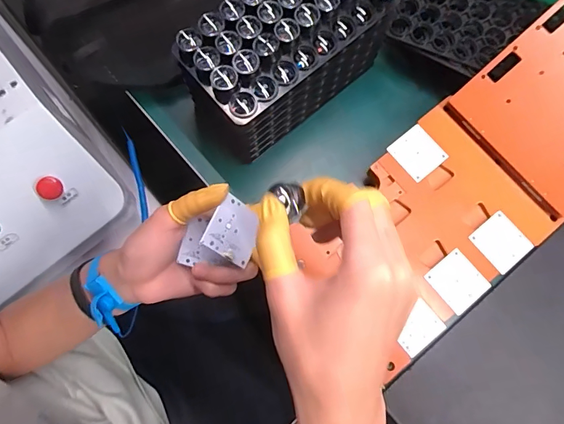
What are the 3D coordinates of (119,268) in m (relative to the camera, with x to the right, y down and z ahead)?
(-0.137, 0.047, 0.335)

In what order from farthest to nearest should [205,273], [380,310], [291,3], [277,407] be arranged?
[277,407], [291,3], [205,273], [380,310]

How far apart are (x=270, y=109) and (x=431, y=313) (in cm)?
24.2

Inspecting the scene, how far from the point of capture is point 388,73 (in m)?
0.47

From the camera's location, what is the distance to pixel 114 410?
0.47m

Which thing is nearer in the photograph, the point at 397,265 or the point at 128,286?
the point at 397,265

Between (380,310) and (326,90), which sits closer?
(380,310)

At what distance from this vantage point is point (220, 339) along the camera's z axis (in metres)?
0.62

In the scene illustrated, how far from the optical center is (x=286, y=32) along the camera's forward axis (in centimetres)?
34.5

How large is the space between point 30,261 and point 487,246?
55.8cm

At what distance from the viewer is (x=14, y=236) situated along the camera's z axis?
51.6cm

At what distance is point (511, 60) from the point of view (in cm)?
38.4

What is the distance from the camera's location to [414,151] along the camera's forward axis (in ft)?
1.35

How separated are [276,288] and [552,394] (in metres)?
0.35

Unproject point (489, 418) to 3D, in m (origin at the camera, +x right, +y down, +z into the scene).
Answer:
(0.204, 0.203, 0.391)

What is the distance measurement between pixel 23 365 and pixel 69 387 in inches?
2.40

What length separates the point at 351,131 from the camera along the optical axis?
19.18 inches

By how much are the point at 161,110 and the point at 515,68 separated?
372 mm

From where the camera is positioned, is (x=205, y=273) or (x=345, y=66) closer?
(x=205, y=273)

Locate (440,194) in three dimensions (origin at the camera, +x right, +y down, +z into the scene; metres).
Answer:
(0.160, -0.018, 0.402)

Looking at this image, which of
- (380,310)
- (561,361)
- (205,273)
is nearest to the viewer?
(380,310)

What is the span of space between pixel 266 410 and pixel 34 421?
300 mm

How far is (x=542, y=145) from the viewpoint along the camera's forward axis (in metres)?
0.38
